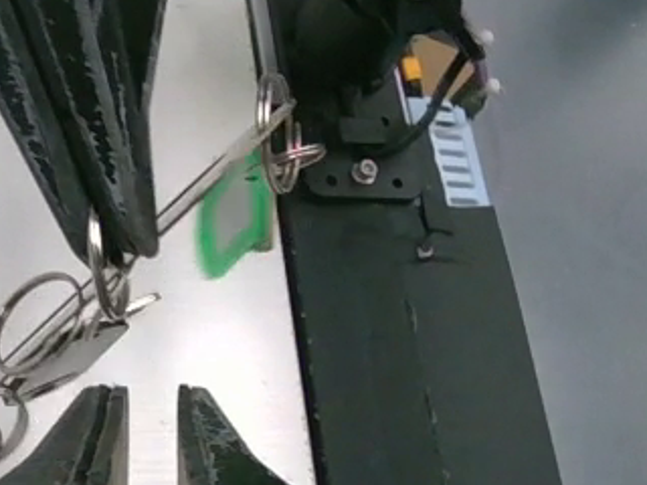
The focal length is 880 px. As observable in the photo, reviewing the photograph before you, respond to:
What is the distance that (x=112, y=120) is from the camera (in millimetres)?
138

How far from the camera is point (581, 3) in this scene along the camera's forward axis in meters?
0.641

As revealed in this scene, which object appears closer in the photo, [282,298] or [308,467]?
[308,467]

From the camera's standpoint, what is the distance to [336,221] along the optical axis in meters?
0.488

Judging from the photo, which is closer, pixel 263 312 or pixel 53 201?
pixel 53 201

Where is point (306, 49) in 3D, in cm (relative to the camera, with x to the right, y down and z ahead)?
(-1.2, -10.8, 50.8)

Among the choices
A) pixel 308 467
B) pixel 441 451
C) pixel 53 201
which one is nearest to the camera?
pixel 53 201

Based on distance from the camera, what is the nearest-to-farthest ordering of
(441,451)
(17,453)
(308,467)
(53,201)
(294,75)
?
1. (53,201)
2. (17,453)
3. (308,467)
4. (441,451)
5. (294,75)

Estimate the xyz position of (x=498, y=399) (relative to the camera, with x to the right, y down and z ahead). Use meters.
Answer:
(0.089, 0.082, 0.479)

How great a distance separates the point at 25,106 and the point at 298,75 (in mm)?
391

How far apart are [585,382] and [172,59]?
287 mm

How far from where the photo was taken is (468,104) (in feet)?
1.833

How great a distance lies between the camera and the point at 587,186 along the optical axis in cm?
56.9

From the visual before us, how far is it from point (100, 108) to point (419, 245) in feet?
1.237

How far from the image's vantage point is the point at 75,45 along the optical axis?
13.0cm

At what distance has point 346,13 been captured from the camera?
0.478 m

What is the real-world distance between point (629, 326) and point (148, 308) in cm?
28.0

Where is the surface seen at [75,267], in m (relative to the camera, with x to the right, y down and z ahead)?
(-0.121, 0.012, 0.417)

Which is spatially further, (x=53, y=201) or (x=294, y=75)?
(x=294, y=75)

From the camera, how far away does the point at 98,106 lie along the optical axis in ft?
0.440

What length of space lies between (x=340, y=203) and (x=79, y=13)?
367mm

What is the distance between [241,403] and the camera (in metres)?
0.421

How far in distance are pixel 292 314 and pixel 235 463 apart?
356mm
